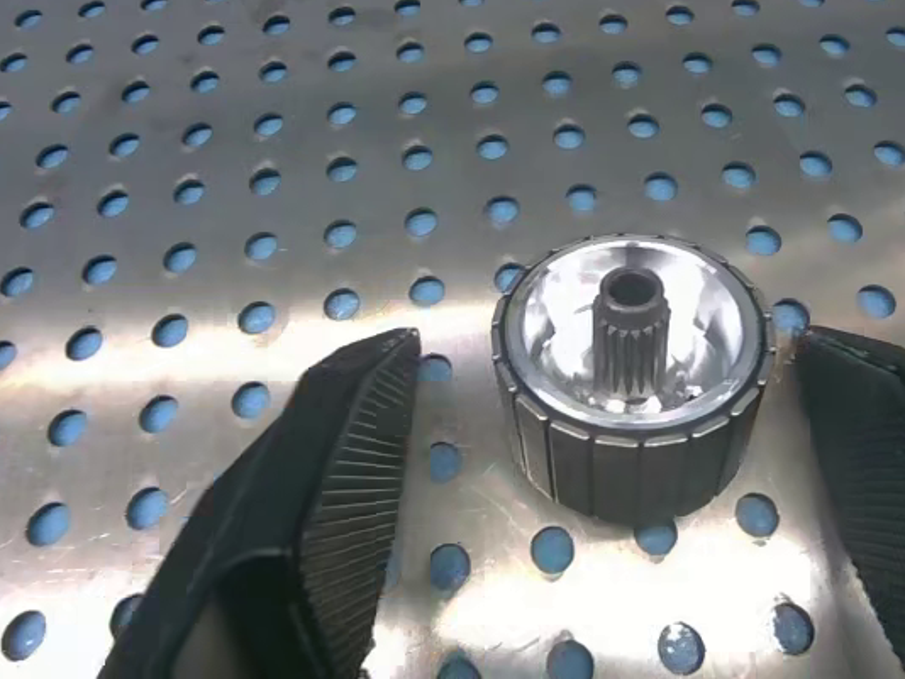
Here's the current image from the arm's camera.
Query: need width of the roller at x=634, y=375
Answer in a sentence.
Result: I'd put it at 3.7 cm.
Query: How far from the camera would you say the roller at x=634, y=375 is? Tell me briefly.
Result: Roughly 8.8 cm from the viewpoint.
